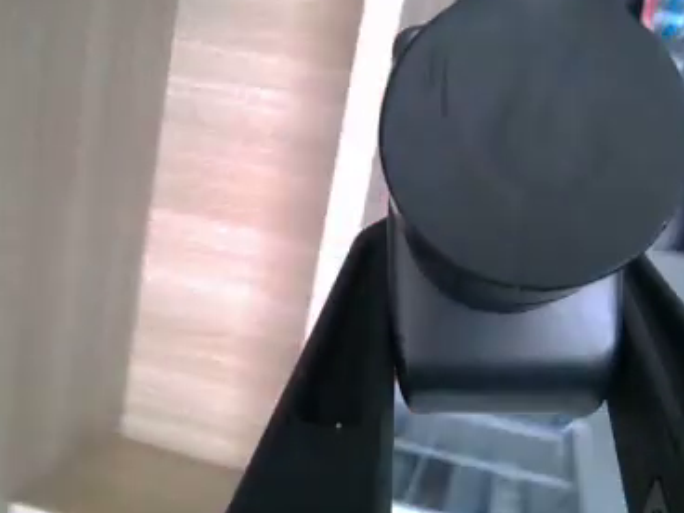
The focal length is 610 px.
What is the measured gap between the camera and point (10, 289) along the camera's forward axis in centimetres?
52.3

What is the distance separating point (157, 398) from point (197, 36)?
371mm

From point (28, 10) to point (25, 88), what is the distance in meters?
0.055

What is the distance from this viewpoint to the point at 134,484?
61.8cm

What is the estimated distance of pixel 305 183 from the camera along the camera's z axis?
23.50 inches

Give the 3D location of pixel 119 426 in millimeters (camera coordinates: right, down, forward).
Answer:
(-235, 184, 692)

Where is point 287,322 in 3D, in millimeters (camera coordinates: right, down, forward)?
(-51, 66, 620)

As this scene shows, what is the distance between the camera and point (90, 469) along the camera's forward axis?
63.7 cm

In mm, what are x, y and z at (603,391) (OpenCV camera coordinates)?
(41, 21, 91)

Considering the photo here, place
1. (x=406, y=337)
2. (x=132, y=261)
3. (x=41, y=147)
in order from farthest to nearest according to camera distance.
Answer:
(x=132, y=261)
(x=41, y=147)
(x=406, y=337)

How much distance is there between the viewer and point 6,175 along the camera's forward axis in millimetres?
493

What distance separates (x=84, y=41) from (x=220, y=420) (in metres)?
0.373

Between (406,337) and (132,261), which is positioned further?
(132,261)

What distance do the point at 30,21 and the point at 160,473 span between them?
0.418 m

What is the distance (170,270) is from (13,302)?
15.1cm

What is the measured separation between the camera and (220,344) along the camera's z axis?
2.104 ft

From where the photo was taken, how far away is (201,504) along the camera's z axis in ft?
1.941

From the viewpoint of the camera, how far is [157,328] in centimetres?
66.3

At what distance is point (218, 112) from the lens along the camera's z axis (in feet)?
2.028

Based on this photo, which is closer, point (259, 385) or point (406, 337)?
point (406, 337)

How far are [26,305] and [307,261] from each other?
0.774ft

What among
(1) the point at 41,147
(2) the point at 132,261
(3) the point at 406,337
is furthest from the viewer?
(2) the point at 132,261
